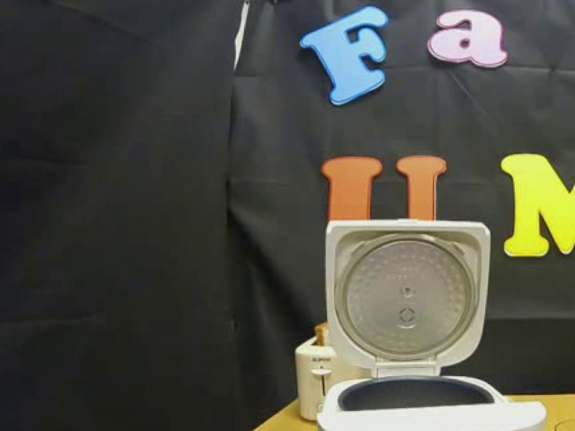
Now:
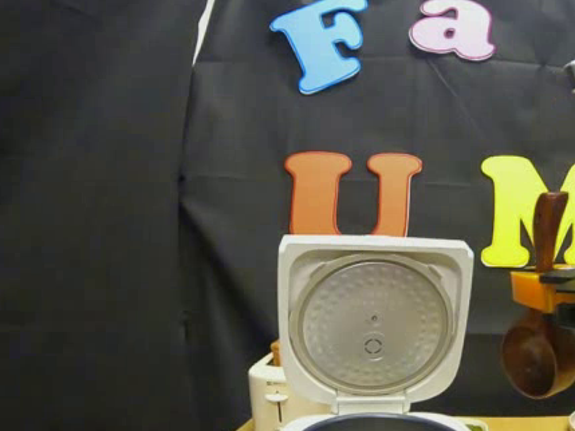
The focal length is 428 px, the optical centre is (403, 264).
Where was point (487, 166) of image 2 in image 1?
[506, 164]
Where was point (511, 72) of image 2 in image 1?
[524, 77]
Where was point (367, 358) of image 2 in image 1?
[402, 326]
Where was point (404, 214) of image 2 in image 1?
[431, 210]
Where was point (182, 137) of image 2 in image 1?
[226, 146]
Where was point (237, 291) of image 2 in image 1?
[281, 285]
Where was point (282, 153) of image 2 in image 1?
[318, 159]
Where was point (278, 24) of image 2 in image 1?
[307, 41]
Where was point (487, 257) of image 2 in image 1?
[509, 247]
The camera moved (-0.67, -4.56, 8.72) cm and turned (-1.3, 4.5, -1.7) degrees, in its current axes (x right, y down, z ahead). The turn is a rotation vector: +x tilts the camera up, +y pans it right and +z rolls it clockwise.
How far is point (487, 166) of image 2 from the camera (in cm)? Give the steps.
Same point in image 1: (506, 164)
Lens distortion: too large to triangulate
Depth by eye ≈ 91.9 cm
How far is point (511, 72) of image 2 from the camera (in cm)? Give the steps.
Same point in image 1: (524, 77)
Lens distortion: too large to triangulate
Depth by eye ≈ 90.7 cm
